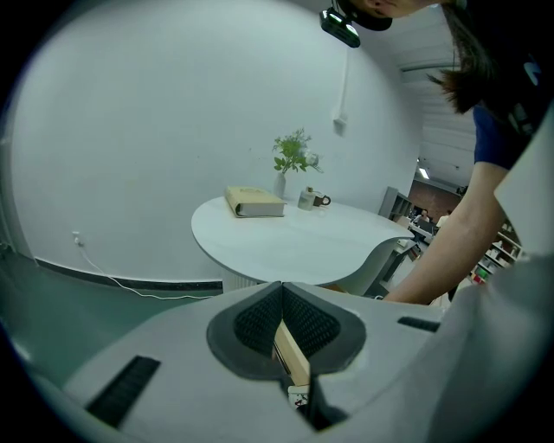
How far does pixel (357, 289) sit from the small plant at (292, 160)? Around 96.8 cm
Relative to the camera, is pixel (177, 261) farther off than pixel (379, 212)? No
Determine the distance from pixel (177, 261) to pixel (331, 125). Around 130.8 cm
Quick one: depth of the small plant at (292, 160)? Around 52.7 cm
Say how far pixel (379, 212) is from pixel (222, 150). Around 167.0 cm
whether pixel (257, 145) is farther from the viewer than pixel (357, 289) No
